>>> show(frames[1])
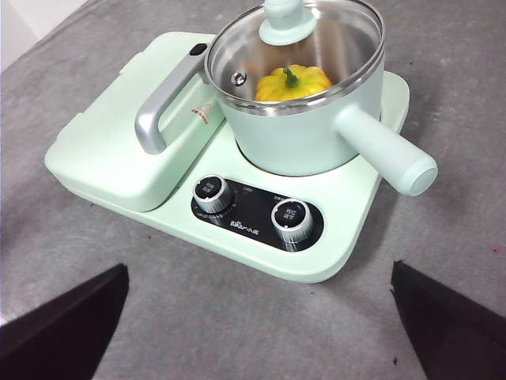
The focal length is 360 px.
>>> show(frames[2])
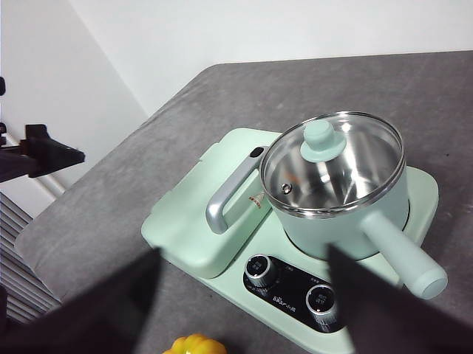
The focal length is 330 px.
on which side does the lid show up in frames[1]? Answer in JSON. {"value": "right"}
